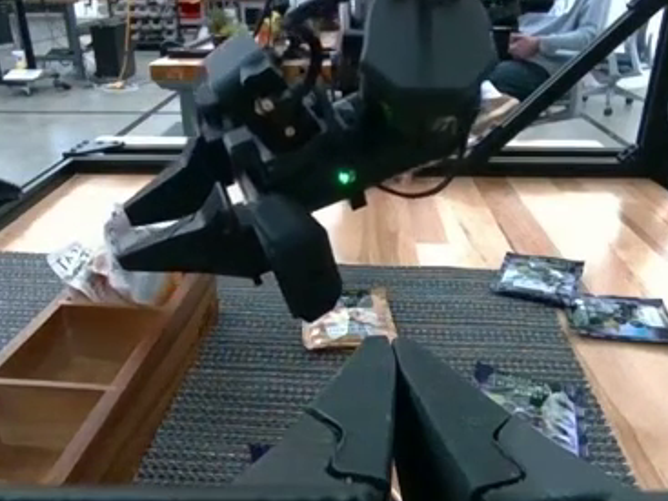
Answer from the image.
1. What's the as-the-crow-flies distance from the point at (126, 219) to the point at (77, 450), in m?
Just about 0.152 m.
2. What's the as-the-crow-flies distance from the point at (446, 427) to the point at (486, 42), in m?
Just about 0.252 m.
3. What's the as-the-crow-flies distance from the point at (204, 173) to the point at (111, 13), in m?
Just about 4.264 m.
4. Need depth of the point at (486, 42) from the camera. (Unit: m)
It's about 0.283 m away.
